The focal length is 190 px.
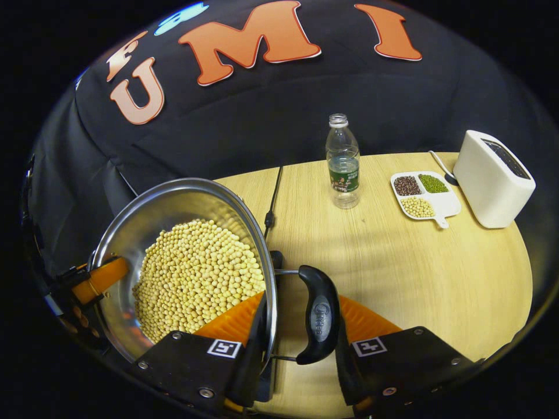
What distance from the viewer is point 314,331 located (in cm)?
8.8

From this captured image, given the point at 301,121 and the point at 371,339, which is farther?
the point at 301,121

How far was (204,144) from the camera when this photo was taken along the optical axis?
1.818 ft

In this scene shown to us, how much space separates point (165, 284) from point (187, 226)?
0.097 metres

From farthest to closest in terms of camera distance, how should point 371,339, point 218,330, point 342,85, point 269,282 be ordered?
point 342,85 → point 269,282 → point 218,330 → point 371,339

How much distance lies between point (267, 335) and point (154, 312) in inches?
7.66

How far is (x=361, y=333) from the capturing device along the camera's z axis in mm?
71

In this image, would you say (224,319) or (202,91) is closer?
(224,319)

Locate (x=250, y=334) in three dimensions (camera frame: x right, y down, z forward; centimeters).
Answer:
(-1.8, 7.8, 8.0)

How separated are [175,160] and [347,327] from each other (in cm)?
73.2

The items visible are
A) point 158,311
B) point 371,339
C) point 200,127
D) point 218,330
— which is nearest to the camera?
point 371,339

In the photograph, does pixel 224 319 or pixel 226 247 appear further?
pixel 226 247

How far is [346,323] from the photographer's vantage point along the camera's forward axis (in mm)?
85

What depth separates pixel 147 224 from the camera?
0.733ft

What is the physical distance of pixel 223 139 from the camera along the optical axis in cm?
54.5

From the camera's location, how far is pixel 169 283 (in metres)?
0.194

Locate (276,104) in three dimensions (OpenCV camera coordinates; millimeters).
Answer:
(-14, -336, 447)

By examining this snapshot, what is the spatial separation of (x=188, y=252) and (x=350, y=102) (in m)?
0.573

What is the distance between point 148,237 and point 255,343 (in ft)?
0.811

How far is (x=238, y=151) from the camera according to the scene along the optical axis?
58.0 centimetres

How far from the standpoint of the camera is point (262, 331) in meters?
0.089

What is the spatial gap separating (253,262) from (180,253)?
0.353 feet

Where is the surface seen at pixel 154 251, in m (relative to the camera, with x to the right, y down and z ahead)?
(-0.189, 0.068, 0.225)
